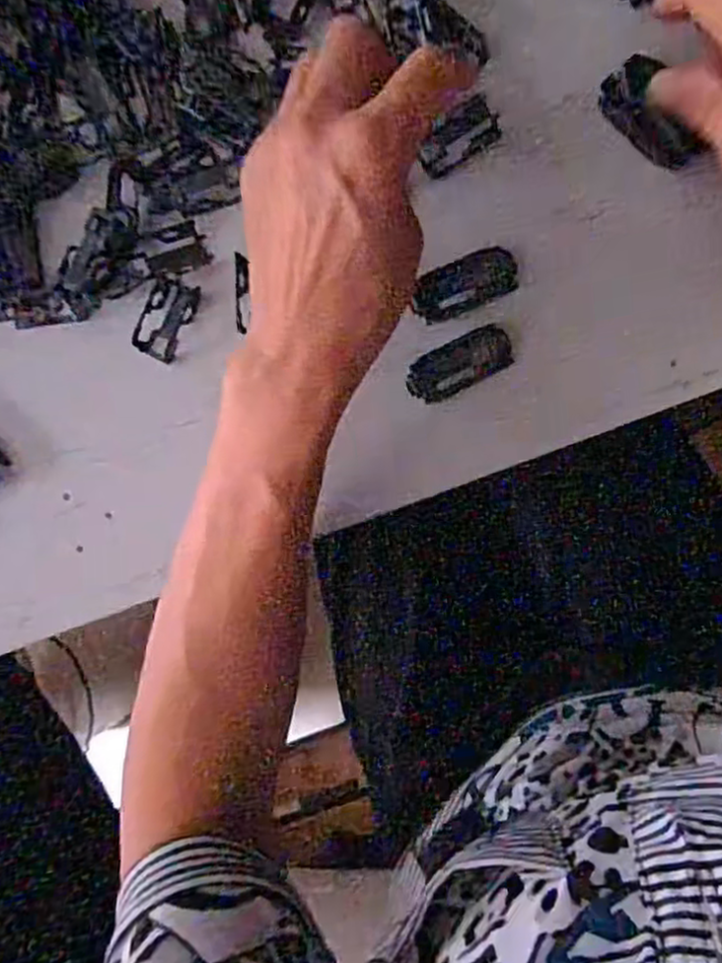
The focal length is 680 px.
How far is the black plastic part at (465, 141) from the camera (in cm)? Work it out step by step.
Endpoints: (419, 163), (496, 112)
Actual size ≈ 4.2 cm
Size in pixels = √((496 − 419)² + (163 − 112)²) = 92 px
Depth = focal length × actual size / size in pixels = 680 × 4.2 / 92 = 31.0 cm
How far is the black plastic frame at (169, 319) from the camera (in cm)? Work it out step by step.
Endpoints: (183, 280), (148, 356)
Actual size ≈ 4.1 cm
Size in pixels = √((183 − 148)² + (356 − 280)²) = 84 px
Depth = focal length × actual size / size in pixels = 680 × 4.1 / 84 = 33.2 cm
